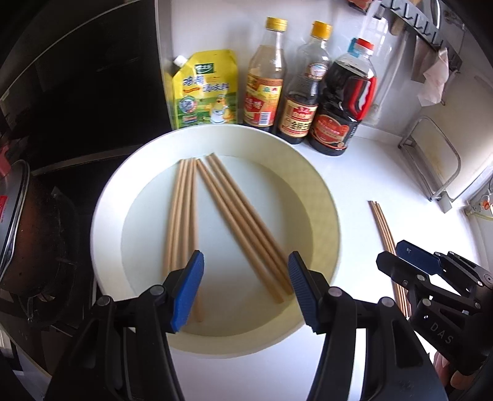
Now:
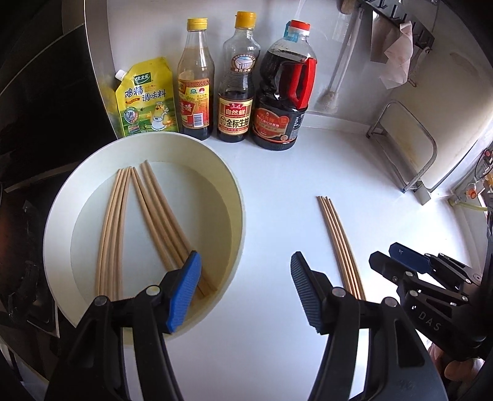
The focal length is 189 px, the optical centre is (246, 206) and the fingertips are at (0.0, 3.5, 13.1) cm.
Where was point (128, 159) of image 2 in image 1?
[194, 150]
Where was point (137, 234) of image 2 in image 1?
[214, 227]
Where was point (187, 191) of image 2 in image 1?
[264, 188]
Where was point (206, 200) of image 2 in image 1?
[284, 198]
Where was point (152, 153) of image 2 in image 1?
[222, 146]
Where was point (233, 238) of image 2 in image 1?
[315, 238]
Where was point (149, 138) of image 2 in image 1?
[221, 130]
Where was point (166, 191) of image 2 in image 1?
[242, 186]
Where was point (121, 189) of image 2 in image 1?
[188, 180]
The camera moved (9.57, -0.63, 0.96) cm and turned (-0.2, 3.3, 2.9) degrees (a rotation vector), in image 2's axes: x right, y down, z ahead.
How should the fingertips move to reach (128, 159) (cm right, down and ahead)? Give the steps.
In image 1: (194, 150)
Lens distortion: too large to triangulate
Depth by eye ≈ 26.7 cm
Right of the camera ≈ -19.9 cm
Down from the camera ≈ -7.9 cm
Offset = (right, down, depth) - fingertips = (-19.9, -7.9, 26.7) - (0.0, 3.5, 13.1) = (-19.9, -11.4, 13.6) cm
Between the fingers? no
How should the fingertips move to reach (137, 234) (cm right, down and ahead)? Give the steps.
In image 1: (214, 227)
Lens distortion: too large to triangulate
Depth by eye ≈ 22.4 cm
Right of the camera ≈ -14.7 cm
Down from the camera ≈ 3.7 cm
Offset = (right, down, depth) - fingertips = (-14.7, 3.7, 22.4) - (0.0, 3.5, 13.1) = (-14.7, 0.2, 9.3) cm
Between the fingers? no
